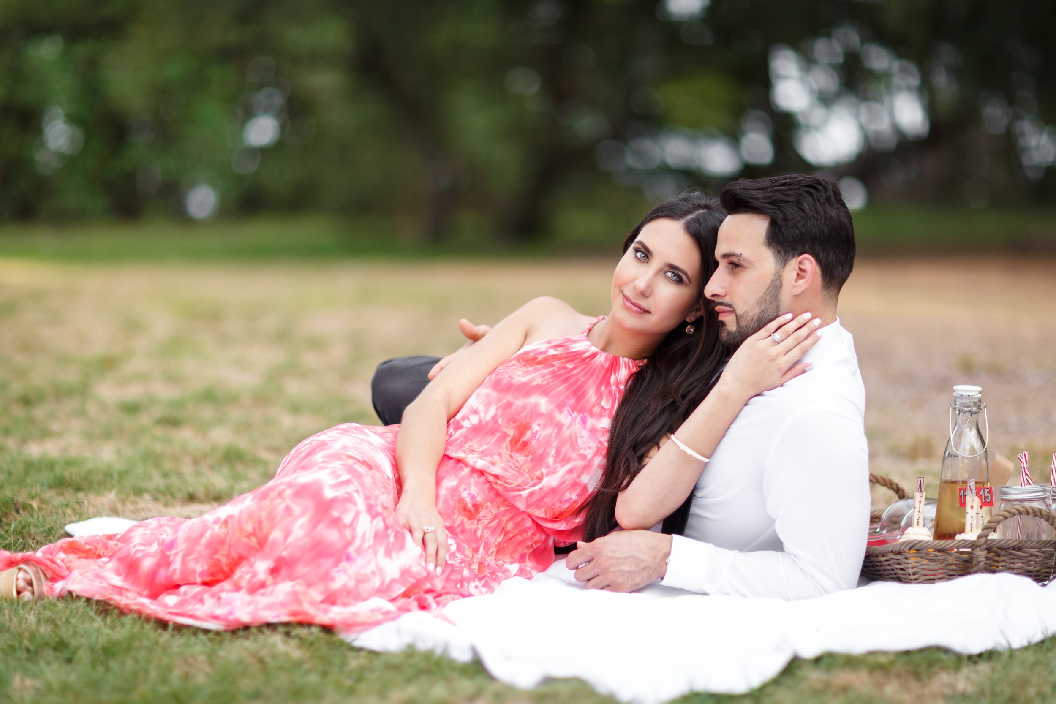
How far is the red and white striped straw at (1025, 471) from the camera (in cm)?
314.6
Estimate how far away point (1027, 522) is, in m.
3.02
